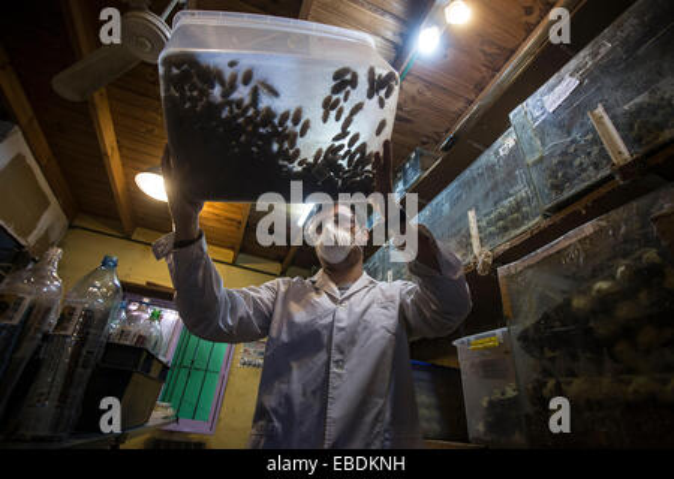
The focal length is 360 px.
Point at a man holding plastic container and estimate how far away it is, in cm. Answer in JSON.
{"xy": [322, 331], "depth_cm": 86.6}
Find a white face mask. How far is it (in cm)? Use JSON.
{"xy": [334, 244], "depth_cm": 97.8}
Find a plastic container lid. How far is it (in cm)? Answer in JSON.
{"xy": [267, 24], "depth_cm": 59.7}
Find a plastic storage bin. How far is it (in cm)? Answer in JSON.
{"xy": [273, 107], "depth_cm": 61.3}
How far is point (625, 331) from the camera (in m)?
0.591
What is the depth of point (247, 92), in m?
0.592
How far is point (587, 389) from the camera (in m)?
0.628
